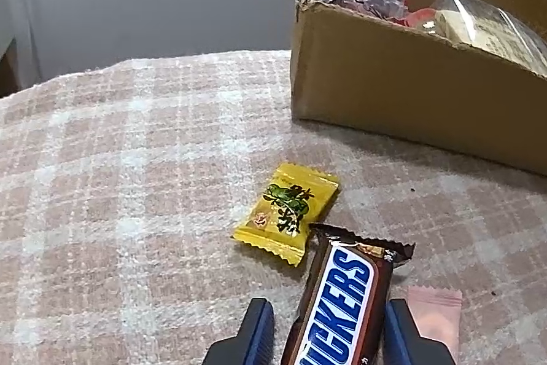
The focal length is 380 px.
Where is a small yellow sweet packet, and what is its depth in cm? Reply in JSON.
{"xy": [296, 195], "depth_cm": 14.9}
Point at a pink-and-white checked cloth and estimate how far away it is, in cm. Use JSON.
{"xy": [40, 248], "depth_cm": 12.2}
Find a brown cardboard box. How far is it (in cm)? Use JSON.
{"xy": [368, 74], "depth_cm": 15.5}
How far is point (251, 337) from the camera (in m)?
0.098
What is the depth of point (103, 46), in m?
0.522
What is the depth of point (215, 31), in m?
0.585
